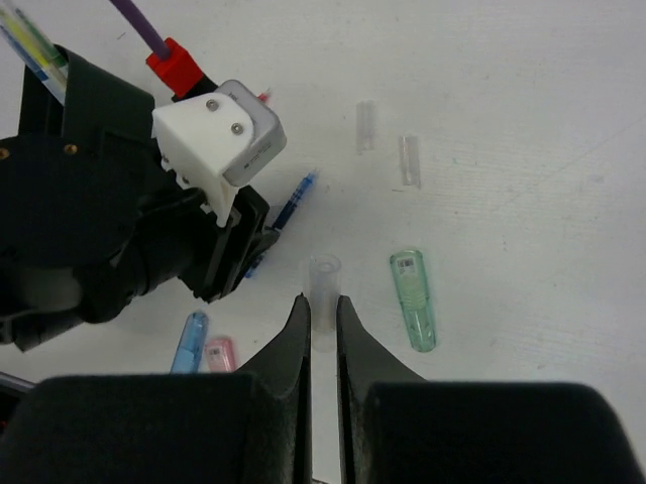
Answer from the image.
| depth of point (x=309, y=297) | 135 mm |
| camera-to-point (x=293, y=335) distance | 103 mm |
| point (x=474, y=353) → point (x=327, y=209) length | 174 mm |
| camera range to point (x=327, y=209) | 358 mm |
| line length point (x=309, y=297) to point (x=200, y=80) | 139 mm |
| excess range of point (x=474, y=353) relative to point (x=200, y=80) | 118 mm |
| dist point (x=445, y=273) to point (x=293, y=335) | 249 mm |
